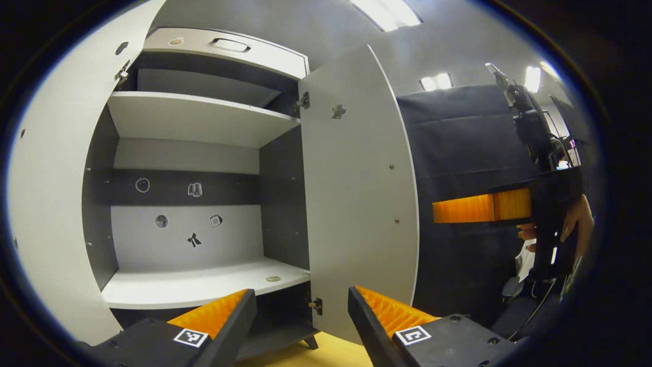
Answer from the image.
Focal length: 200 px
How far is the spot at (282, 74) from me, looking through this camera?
48.1 cm
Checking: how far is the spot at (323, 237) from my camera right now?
41.2 cm
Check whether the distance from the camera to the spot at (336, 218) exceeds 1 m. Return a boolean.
false
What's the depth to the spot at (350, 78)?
37.7 cm
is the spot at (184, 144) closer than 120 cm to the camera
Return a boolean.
true
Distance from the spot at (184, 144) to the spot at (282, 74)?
38.2 cm
